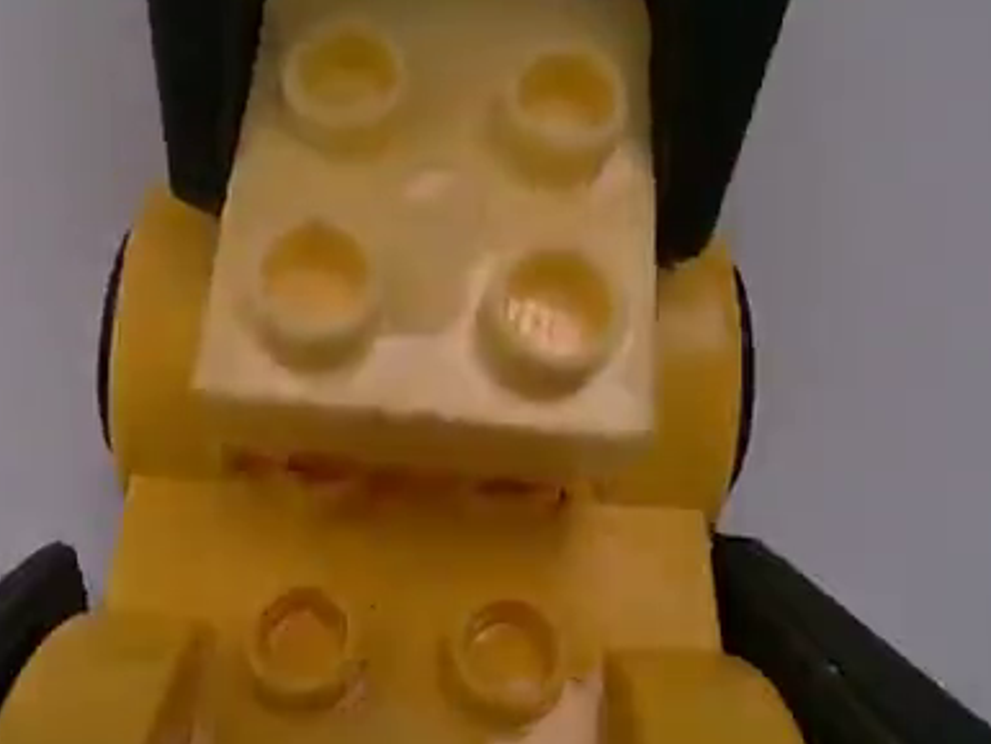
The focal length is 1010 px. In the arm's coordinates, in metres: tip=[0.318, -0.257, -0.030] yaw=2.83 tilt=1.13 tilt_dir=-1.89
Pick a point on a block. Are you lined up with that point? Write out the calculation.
Block: pixel (431, 299)
Going straight down, the gripper lands at: (397, 598)
Offset right in the picture ≈ 0.001 m
Offset up in the picture ≈ 0.009 m
Picture right, in the arm's axes = (cos(yaw), sin(yaw)) = (cos(2.83), sin(2.83)) = (-0.952, 0.307)
Picture up, in the arm's axes = (-sin(yaw), cos(yaw)) = (-0.307, -0.952)
Move = offset right × picture right + offset up × picture up = 0.001 × (-0.952, 0.307) + 0.009 × (-0.307, -0.952) = (-0.004, -0.008) m
Target = tip + move = (0.318, -0.257) + (-0.004, -0.008) = (0.314, -0.265) m
Distance to move = √((-0.004)² + (-0.008)²) = 0.009 m
Lined up (within 0.02 m)? 0.009 < 0.02, so yes
